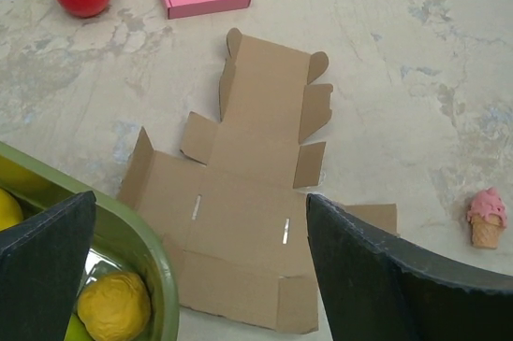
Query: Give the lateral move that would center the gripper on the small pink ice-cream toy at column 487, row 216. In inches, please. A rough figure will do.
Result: 13in right
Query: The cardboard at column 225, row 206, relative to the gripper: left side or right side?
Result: Right
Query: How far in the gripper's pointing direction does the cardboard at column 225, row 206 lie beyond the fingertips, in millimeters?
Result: 139mm
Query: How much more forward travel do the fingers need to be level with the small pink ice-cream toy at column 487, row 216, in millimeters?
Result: 130mm
